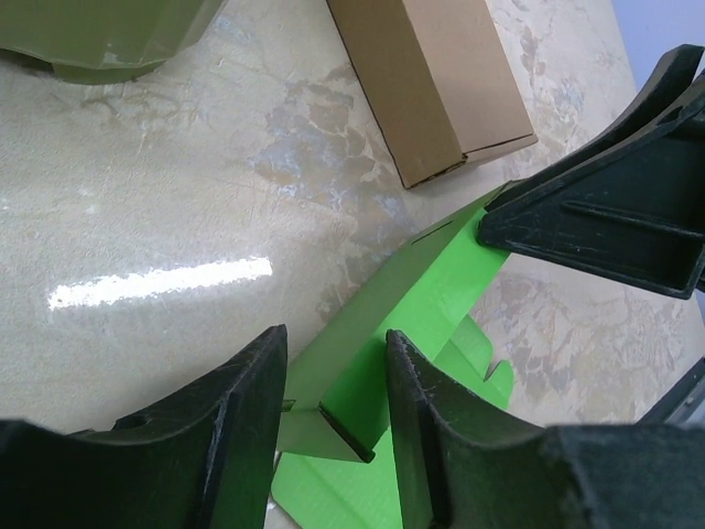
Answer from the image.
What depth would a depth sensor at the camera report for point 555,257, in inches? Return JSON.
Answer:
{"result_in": 7.0}
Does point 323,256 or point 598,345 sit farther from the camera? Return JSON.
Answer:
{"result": "point 598,345"}
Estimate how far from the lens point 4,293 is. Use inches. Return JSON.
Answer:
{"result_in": 6.0}
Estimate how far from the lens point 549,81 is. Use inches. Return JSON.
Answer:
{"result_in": 17.5}
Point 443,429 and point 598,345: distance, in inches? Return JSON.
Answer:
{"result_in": 15.6}
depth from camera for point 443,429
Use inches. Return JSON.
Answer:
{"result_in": 2.7}
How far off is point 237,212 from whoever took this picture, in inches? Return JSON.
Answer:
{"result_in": 8.3}
